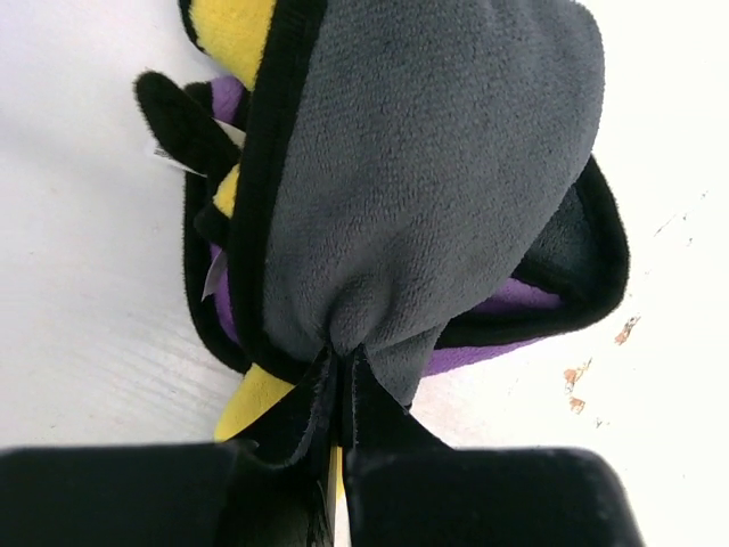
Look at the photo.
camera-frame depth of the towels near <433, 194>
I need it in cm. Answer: roughly 11.7 cm
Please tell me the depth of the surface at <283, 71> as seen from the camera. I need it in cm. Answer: roughly 10.7 cm
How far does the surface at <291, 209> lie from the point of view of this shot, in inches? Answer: roughly 4.6 in
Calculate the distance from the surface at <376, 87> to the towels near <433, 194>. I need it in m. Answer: roughly 0.030 m
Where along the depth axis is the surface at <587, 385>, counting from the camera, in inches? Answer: roughly 8.0 in
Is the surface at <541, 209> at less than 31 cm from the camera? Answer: yep
